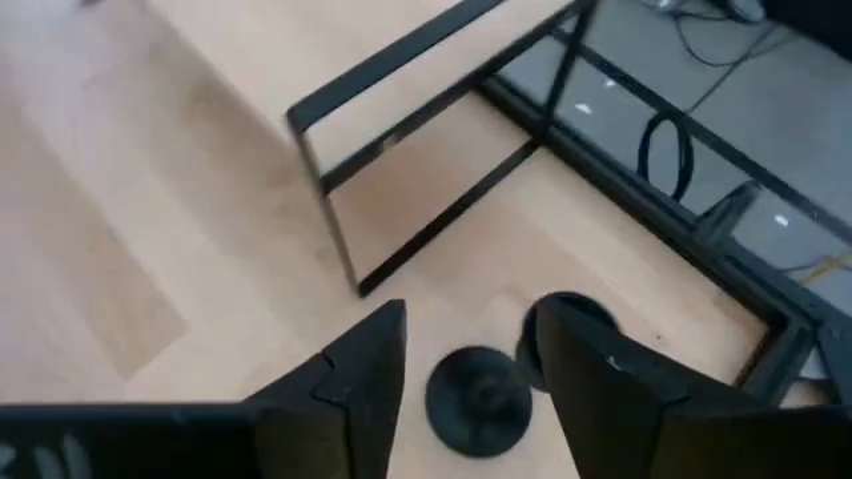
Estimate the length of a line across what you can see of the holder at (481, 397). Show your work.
Physical size ≈ 6.9 cm
Opposite edges: (426, 401), (531, 401)
Size in the image = 531 - 426 = 105 px
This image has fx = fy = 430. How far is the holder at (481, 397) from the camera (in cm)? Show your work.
Depth = focal length × physical size / size in the image = 430 × 6.9 / 105 = 28.3 cm
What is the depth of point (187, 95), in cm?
37.6
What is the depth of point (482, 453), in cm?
26.6
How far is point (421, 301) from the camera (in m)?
0.310
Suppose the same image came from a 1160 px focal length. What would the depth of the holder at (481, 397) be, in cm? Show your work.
Depth = focal length × physical size / size in the image = 1160 × 6.9 / 105 = 76.2 cm
